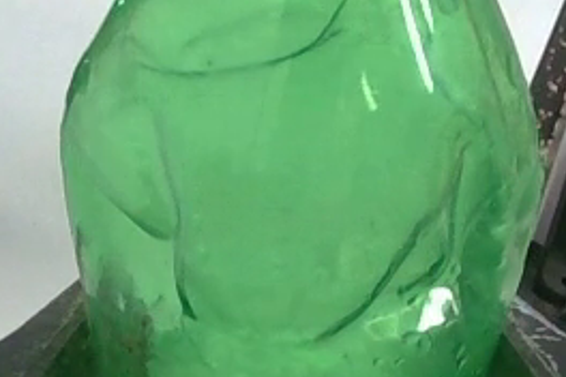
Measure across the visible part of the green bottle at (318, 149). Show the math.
Real size ≈ 5.4 cm
Endpoints: (65, 177), (534, 126)
Size in the image = √((534 − 65)² + (177 − 126)²) = 472 px
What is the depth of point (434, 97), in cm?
8.3
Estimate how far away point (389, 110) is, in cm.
8.2
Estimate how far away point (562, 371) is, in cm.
9.8
